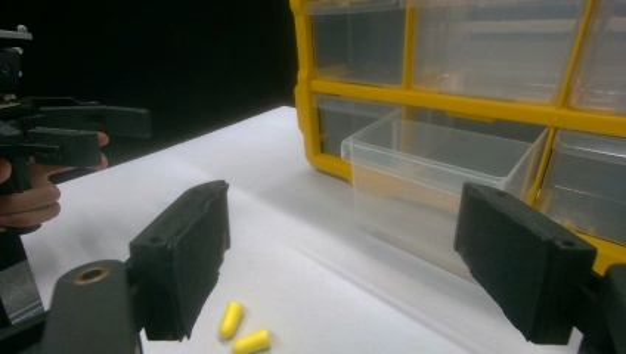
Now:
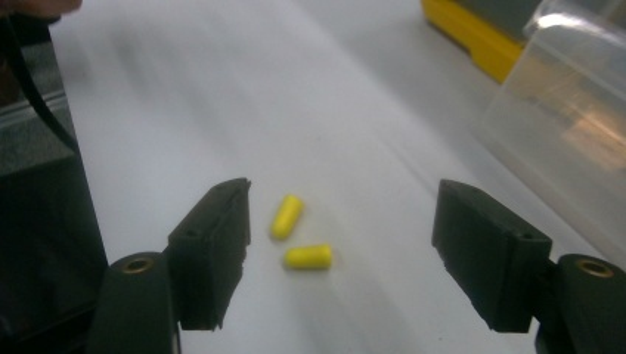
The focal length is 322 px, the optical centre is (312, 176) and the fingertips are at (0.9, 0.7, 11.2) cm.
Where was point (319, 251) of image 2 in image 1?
[259, 335]
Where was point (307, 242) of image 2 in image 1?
[249, 332]
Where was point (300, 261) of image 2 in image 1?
[244, 348]
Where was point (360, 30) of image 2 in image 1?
[271, 185]
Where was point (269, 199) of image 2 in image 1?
[215, 313]
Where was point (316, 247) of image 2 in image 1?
[256, 332]
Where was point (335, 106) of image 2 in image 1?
[260, 236]
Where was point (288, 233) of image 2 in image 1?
[233, 332]
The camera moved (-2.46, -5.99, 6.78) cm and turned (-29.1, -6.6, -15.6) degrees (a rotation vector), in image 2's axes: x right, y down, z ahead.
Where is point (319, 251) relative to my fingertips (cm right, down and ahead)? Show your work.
Match in image 1: (259, 335)
Lens distortion: small
Corrected for the turn = (259, 335) rotated by (29.1, 6.6, 15.6) degrees = (285, 148)
Parallax in y = 148 - 251 = -103 px
Pixels from centre = 148 - 176 = -28 px
Depth = (focal length * move down - pixels from centre * move ahead) / parallax = (322 * (-5.99) - (-28) * 6.78) / (-103) = (-1928.78 - (-189.84)) / (-103) = -1738.94 / (-103) = 16.9 cm
Right of the camera = (x - centre x) * depth / focal length = (319 - 312) * 16.9 / 322 = 0.4 cm
Down from the camera = (y - centre y) * depth / focal length = (251 - 176) * 16.9 / 322 = 3.9 cm
Offset = (right, down, depth) - fingertips = (0.4, 3.9, 16.9) - (0.9, 0.7, 11.2) = (-0.5, 3.2, 5.7) cm
Between the fingers? no
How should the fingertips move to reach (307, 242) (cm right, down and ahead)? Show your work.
Match in image 1: (249, 332)
Lens distortion: small
Corrected for the turn = (249, 332) rotated by (29.1, 6.6, 15.6) degrees = (277, 143)
Parallax in y = 143 - 242 = -99 px
Pixels from centre = 143 - 176 = -33 px
Depth = (focal length * move down - pixels from centre * move ahead) / parallax = (322 * (-5.99) - (-33) * 6.78) / (-99) = (-1928.78 - (-223.74)) / (-99) = -1705.04 / (-99) = 17.2 cm
Right of the camera = (x - centre x) * depth / focal length = (307 - 312) * 17.2 / 322 = -0.3 cm
Down from the camera = (y - centre y) * depth / focal length = (242 - 176) * 17.2 / 322 = 3.5 cm
Offset = (right, down, depth) - fingertips = (-0.3, 3.5, 17.2) - (0.9, 0.7, 11.2) = (-1.2, 2.8, 6.0) cm
Between the fingers? no
